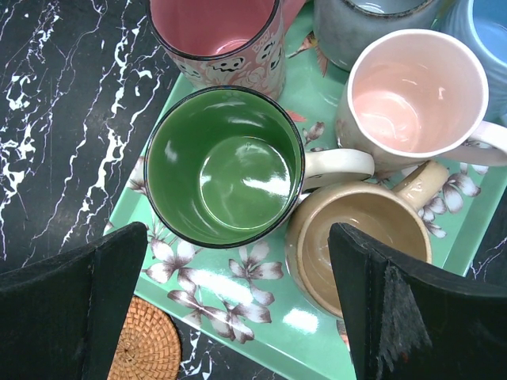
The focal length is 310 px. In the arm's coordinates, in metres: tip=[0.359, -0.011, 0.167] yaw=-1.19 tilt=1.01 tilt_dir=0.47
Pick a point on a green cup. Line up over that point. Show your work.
Green cup: at (224, 166)
Going straight down, the gripper lands at: (262, 230)
Error right in the image ≈ -0.035 m
Error up in the image ≈ 0.059 m
Image right, in the arm's axes = (cos(yaw), sin(yaw)) = (cos(-1.19), sin(-1.19)) = (0.372, -0.928)
Image up, in the arm's axes = (-sin(yaw), cos(yaw)) = (0.928, 0.372)
Move = error right × image right + error up × image up = -0.035 × (0.372, -0.928) + 0.059 × (0.928, 0.372) = (0.042, 0.054) m
Goal = tip + move = (0.359, -0.011) + (0.042, 0.054) = (0.401, 0.043) m
Length of the move = √(0.042² + 0.054²) = 0.068 m
Lined up already (within 0.02 m)? 0.068 ≥ 0.02, so no
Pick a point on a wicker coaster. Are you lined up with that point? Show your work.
Wicker coaster: at (146, 348)
Going straight down, the gripper lands at: (262, 230)
Error right in the image ≈ -0.113 m
Error up in the image ≈ -0.113 m
Image right, in the arm's axes = (cos(yaw), sin(yaw)) = (cos(-1.19), sin(-1.19)) = (0.372, -0.928)
Image up, in the arm's axes = (-sin(yaw), cos(yaw)) = (0.928, 0.372)
Move = error right × image right + error up × image up = -0.113 × (0.372, -0.928) + (-0.113) × (0.928, 0.372) = (-0.147, 0.063) m
Goal = tip + move = (0.359, -0.011) + (-0.147, 0.063) = (0.212, 0.052) m
Length of the move = √((-0.147)² + 0.063²) = 0.160 m
Lined up (within 0.02 m)? 0.160 ≥ 0.02, so no
